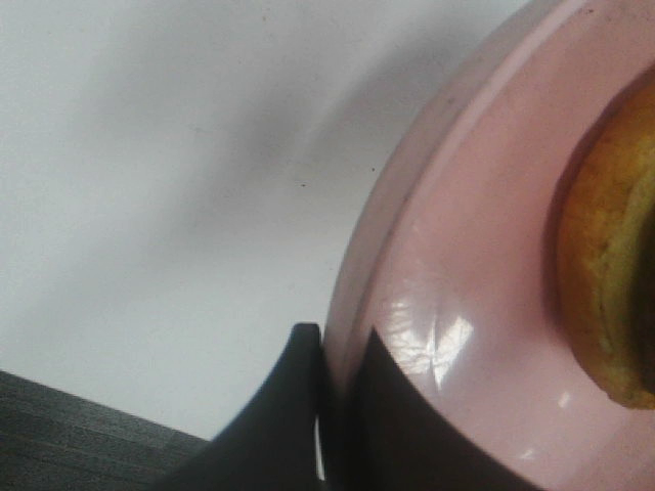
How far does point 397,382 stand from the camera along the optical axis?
0.294 feet

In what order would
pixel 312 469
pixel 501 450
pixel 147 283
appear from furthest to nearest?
pixel 147 283 > pixel 501 450 > pixel 312 469

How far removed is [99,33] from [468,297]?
148 mm

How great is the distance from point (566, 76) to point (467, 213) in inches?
1.47

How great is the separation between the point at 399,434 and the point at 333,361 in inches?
1.06

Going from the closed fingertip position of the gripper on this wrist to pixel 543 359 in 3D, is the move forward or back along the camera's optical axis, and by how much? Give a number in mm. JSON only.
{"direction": "forward", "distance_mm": 22}

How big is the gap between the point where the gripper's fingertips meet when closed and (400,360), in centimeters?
1.7

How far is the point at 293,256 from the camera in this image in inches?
9.18

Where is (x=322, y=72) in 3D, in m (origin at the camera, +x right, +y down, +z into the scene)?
(-0.002, -0.064, 0.214)

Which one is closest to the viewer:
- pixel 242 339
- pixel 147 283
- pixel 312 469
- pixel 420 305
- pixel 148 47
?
pixel 312 469

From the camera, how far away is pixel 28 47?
0.552ft

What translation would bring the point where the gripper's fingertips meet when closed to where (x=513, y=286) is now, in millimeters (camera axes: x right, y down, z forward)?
(48, -15, 14)

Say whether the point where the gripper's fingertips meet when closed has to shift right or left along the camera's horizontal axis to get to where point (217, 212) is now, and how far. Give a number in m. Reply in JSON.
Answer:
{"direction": "left", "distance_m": 0.046}

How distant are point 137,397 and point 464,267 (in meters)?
0.163

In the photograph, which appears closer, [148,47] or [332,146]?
[148,47]

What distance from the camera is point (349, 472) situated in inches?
3.59

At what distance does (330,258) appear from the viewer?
242 millimetres

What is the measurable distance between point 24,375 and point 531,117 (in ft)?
0.662

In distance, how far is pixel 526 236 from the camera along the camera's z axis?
13.1 centimetres

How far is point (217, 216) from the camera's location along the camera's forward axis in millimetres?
212

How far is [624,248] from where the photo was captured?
124 millimetres

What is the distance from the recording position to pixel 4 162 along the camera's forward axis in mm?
175

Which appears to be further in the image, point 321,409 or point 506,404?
point 506,404

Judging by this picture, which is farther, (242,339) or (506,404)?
(242,339)

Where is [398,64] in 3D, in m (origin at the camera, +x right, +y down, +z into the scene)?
(0.032, -0.072, 0.228)

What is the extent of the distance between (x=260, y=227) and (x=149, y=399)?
0.293 feet

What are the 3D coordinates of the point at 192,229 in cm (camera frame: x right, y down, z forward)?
(-5.5, 0.2, 21.0)
